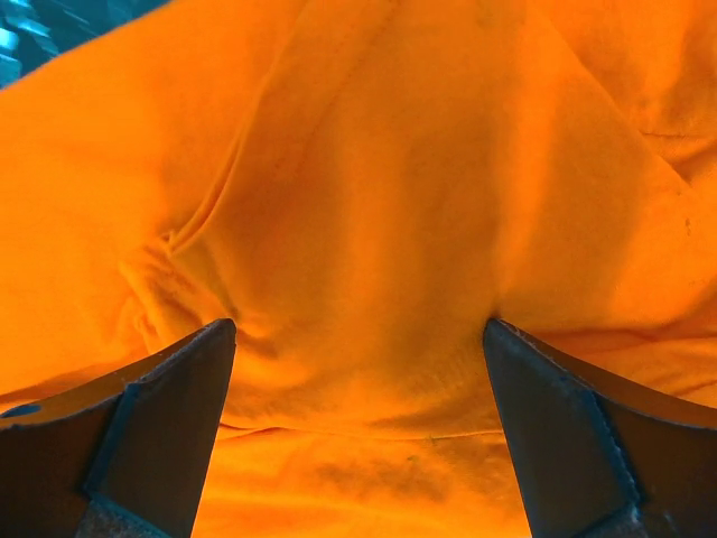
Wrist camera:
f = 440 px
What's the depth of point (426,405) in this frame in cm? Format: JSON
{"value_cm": 15.5}
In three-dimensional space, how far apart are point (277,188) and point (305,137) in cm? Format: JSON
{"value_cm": 1.9}
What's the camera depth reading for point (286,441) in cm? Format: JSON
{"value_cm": 17.2}
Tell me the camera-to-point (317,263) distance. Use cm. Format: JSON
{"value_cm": 14.7}
